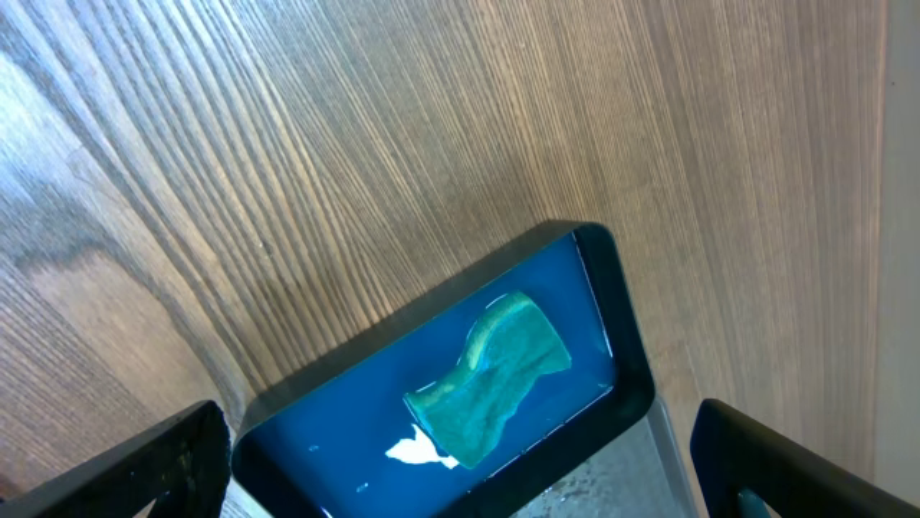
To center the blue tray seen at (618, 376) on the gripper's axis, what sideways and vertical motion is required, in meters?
right 0.13 m, then down 0.19 m
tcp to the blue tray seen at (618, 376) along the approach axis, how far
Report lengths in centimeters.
24 cm
